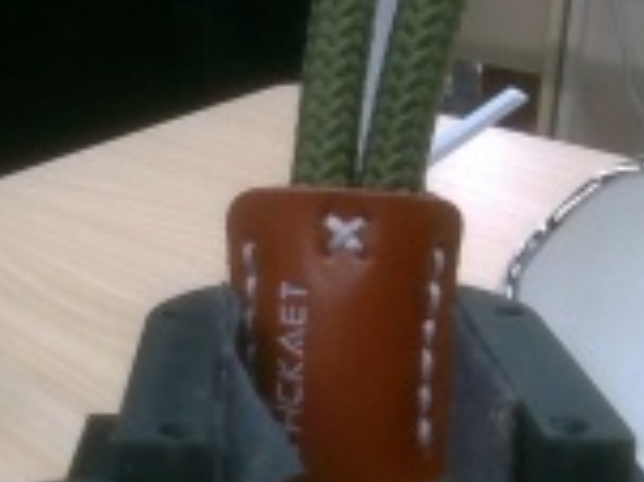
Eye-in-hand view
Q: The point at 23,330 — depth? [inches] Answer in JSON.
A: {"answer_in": 15.9}
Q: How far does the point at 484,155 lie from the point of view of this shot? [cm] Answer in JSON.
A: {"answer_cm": 59.5}
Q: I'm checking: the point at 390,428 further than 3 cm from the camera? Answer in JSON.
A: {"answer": true}
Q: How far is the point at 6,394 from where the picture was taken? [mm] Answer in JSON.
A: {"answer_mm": 358}
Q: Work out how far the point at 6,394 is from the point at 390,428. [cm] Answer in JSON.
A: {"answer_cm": 30.8}
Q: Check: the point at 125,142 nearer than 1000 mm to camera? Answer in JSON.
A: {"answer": true}
